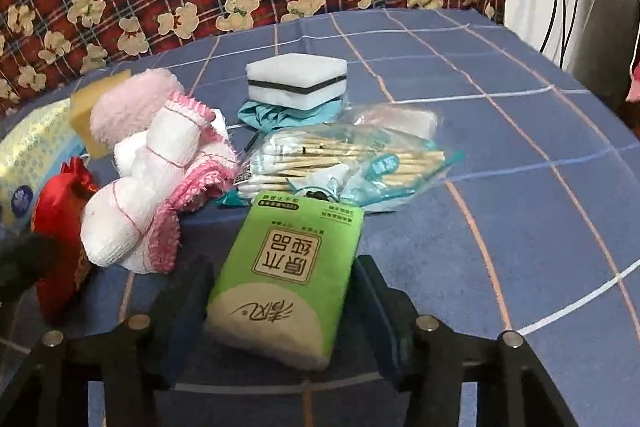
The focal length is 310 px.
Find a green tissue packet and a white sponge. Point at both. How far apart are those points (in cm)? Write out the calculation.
Green tissue packet: pixel (278, 292), depth ≈ 10.1 cm
White sponge: pixel (300, 82), depth ≈ 18.9 cm
Gap across the image ≈ 10.2 cm
Depth gap = 18.9 - 10.1 = 8.8 cm
Straight-line distance = √(gap across the image² + depth gap²) = √(10.2² + 8.8²) = 13.5 cm
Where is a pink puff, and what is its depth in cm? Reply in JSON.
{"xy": [125, 111], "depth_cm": 18.5}
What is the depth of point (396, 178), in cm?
13.8
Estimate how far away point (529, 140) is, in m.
0.168
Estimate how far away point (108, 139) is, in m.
0.192
